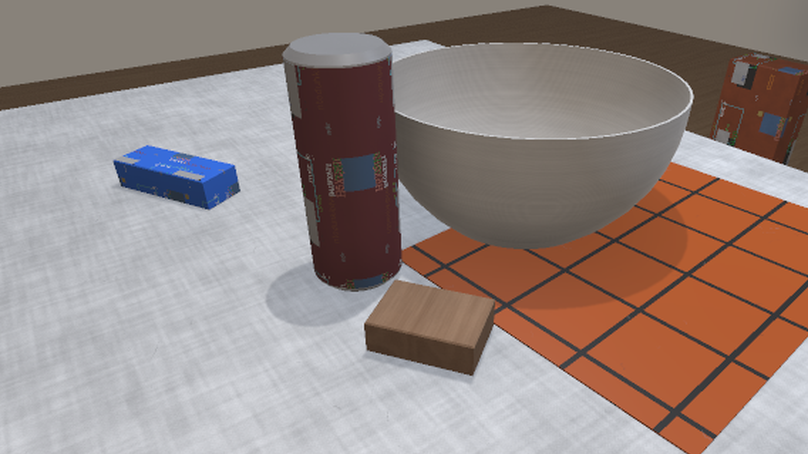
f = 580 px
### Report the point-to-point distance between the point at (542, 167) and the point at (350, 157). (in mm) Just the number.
97

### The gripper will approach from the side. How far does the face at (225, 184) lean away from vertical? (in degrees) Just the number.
0

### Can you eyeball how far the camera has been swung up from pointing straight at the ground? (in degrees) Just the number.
60

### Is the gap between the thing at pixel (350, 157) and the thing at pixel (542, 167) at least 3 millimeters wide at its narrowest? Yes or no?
yes

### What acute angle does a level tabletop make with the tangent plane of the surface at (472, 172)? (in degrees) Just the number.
84

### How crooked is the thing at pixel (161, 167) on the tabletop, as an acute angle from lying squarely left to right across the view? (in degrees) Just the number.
28

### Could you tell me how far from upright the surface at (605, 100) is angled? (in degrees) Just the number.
14

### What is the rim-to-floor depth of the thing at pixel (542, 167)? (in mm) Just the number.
90

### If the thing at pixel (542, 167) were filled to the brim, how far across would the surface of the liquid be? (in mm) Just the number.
195

